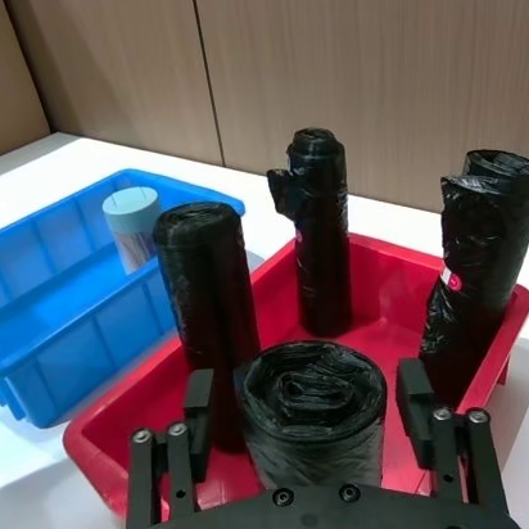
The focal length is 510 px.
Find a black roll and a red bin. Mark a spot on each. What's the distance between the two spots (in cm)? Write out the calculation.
Black roll: at (311, 408), depth ~ 15.3 cm
Red bin: at (398, 313), depth ~ 39.6 cm
Gap in the image plane ~ 7.8 cm
Depth gap = 39.6 - 15.3 = 24.3 cm
Straight-line distance = sqrt(gap in the image plane**2 + depth gap**2) = sqrt(7.8**2 + 24.3**2) = 25.5 cm
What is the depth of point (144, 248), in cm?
45.4
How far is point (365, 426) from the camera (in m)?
0.151
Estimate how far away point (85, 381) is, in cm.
36.5
